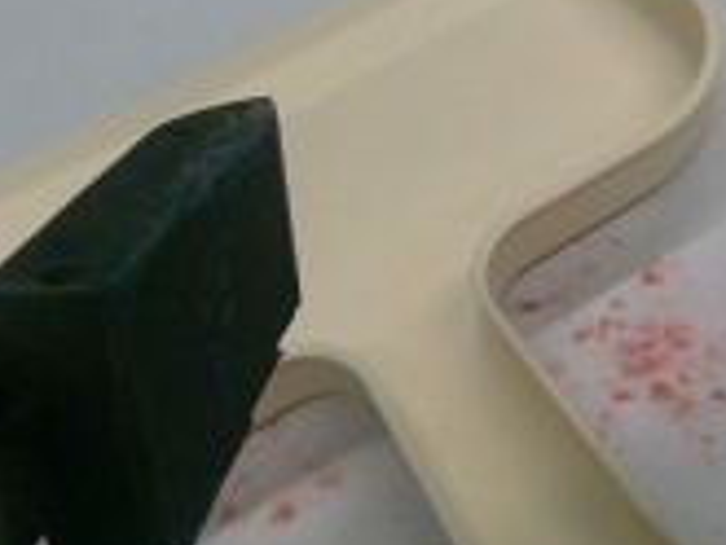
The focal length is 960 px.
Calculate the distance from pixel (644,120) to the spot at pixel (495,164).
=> 3.3 centimetres.
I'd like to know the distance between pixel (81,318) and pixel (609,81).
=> 15.5 centimetres.
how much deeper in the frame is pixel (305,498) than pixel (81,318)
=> 9.5 centimetres.
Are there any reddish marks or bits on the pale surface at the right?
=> Yes, there is a scattering of reddish specks there.
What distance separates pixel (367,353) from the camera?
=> 18.7 centimetres.
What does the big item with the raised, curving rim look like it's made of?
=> It looks like it's made of smooth plastic.
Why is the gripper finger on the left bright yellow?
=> It's not yellow; it's very dark, nearly black.
